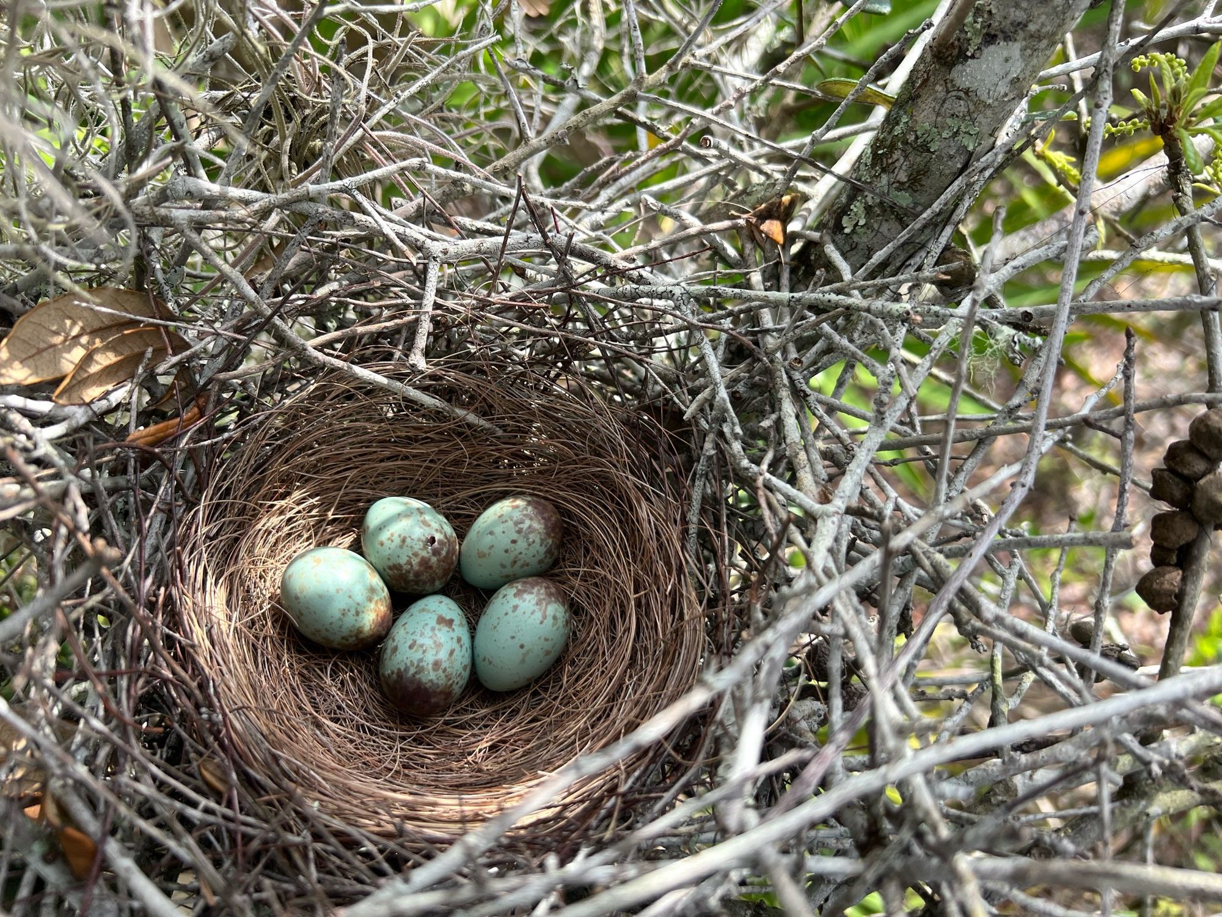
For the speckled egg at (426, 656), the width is 2 cm.
